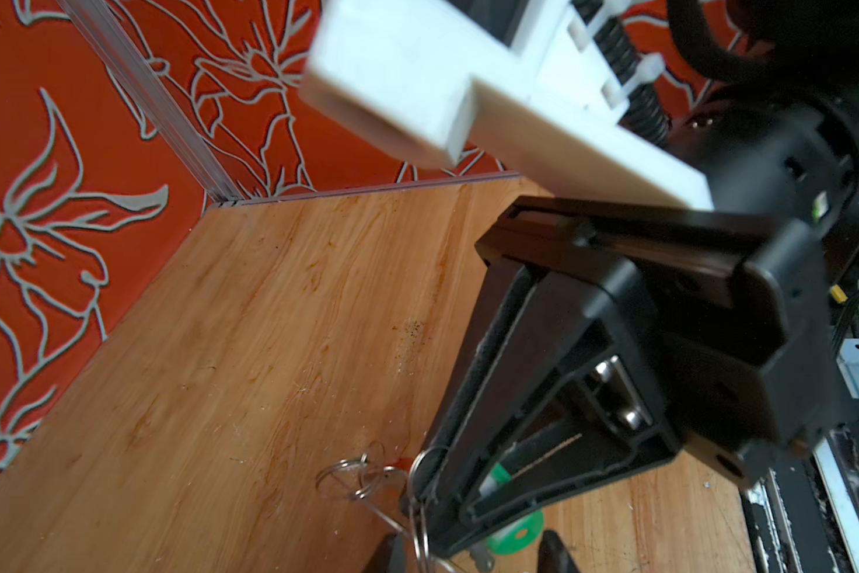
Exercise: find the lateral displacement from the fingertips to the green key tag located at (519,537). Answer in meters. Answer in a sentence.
Measured left/right from the fingertips, the green key tag located at (519,537) sits 0.02m right.

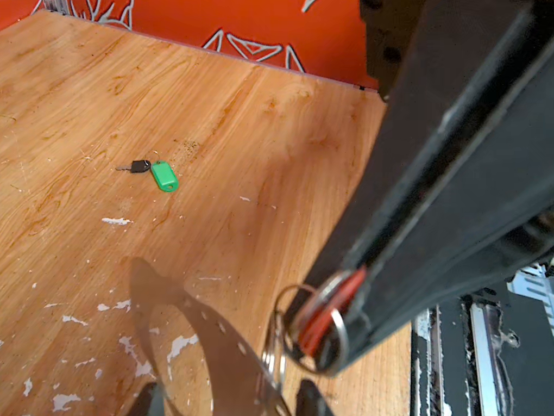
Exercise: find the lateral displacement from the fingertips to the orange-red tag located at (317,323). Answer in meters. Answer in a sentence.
Measured left/right from the fingertips, the orange-red tag located at (317,323) sits 0.02m right.

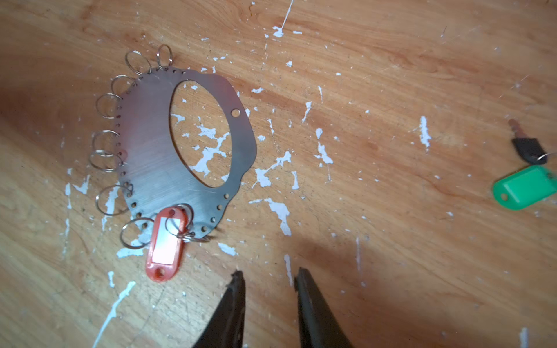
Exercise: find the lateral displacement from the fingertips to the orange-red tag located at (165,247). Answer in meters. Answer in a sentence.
Measured left/right from the fingertips, the orange-red tag located at (165,247) sits 0.08m left.

